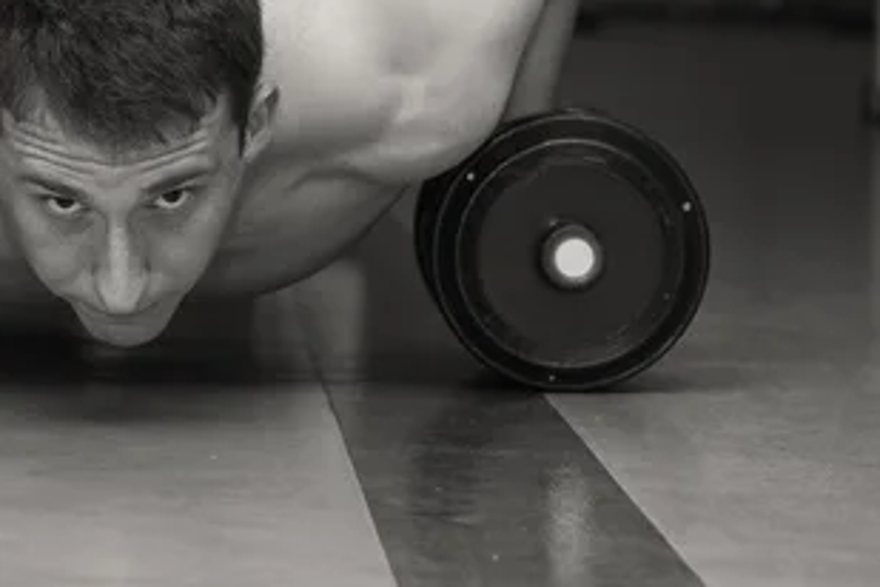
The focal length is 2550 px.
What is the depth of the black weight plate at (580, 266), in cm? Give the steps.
Opposite edges: (415, 249), (710, 249)
Actual size ≈ 31.2 cm
Apparent size = 710 − 415 = 295 px
Depth = focal length × actual size ÷ apparent size = 2550 × 31.2 ÷ 295 = 269.7 cm
